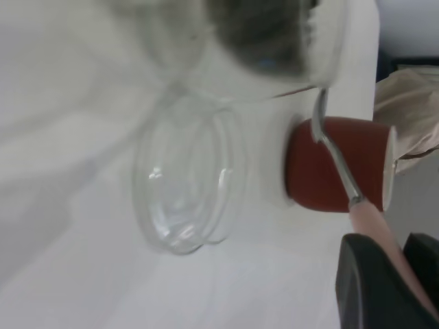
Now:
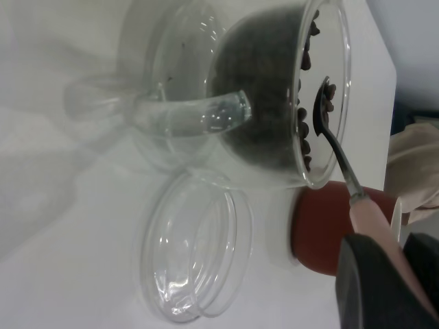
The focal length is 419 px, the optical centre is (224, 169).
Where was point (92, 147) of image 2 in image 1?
[72, 52]
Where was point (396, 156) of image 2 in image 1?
[381, 104]
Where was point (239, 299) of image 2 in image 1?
[238, 235]
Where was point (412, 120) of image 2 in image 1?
[395, 68]
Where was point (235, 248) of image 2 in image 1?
[231, 182]
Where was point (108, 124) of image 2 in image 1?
[87, 29]
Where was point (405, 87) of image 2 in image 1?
[388, 32]
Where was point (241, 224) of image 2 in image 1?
[236, 158]
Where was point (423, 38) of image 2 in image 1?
out of view
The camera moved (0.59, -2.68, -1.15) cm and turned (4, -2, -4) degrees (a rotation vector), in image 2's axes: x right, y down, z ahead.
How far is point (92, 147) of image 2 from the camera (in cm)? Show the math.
In image 1: (72, 52)
Lens distortion: small
Without the rotation = (72, 52) rotated by (-4, 2, 4) degrees = (98, 75)
Parallax in y = 75 - 147 = -72 px
Pixels from centre = 75 - 169 = -94 px
Depth = (focal length × move down - pixels from centre × move ahead) / parallax = (419 × (-2.68) - (-94) × (-1.15)) / (-72) = (-1122.92 - 108.1) / (-72) = -1231.02 / (-72) = 17.1 cm
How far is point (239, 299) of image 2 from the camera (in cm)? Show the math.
In image 1: (238, 235)
Lens distortion: small
Without the rotation = (238, 235) rotated by (-4, 2, 4) degrees = (247, 267)
Parallax in y = 267 - 299 = -32 px
Pixels from centre = 267 - 169 = 98 px
Depth = (focal length × move down - pixels from centre × move ahead) / parallax = (419 × (-2.68) - 98 × (-1.15)) / (-32) = (-1122.92 - (-112.7)) / (-32) = -1010.22 / (-32) = 31.6 cm
